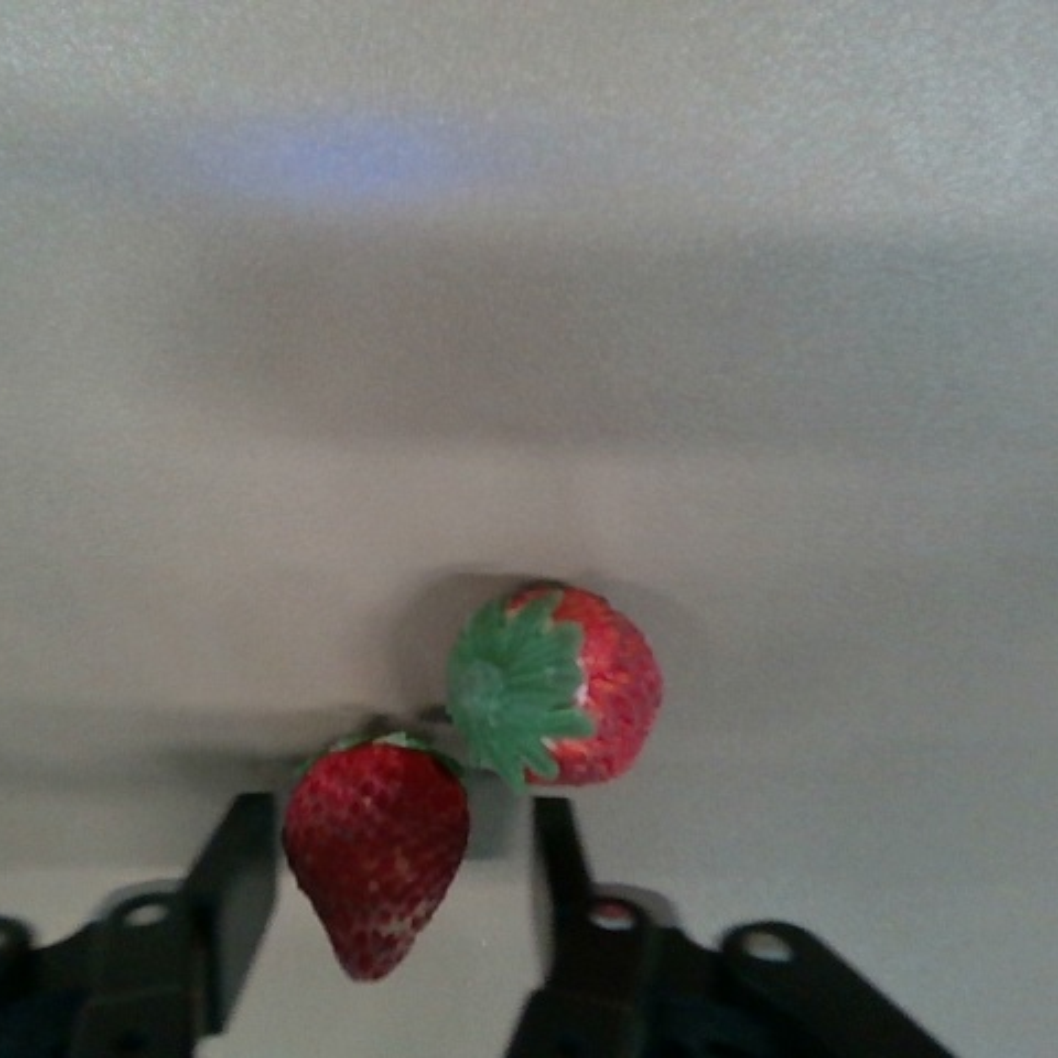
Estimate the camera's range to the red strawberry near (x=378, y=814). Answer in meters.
The estimated depth of the red strawberry near (x=378, y=814) from the camera is 0.135 m.
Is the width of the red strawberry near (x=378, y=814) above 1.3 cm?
Yep.
